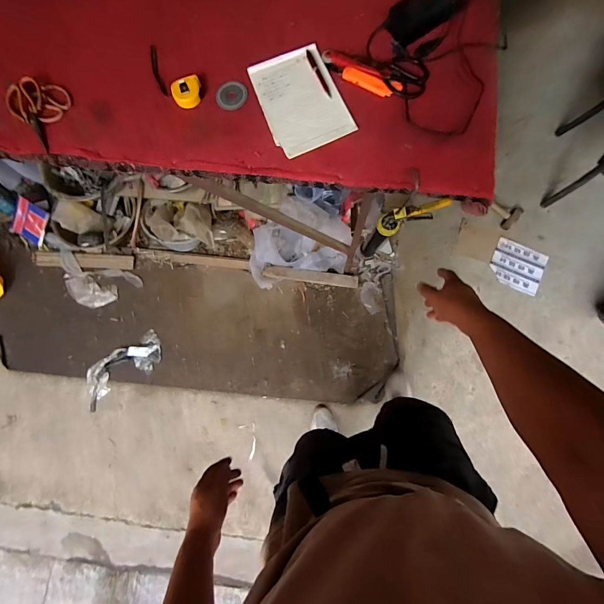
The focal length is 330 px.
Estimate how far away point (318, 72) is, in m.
0.806
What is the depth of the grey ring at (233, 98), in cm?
82.4
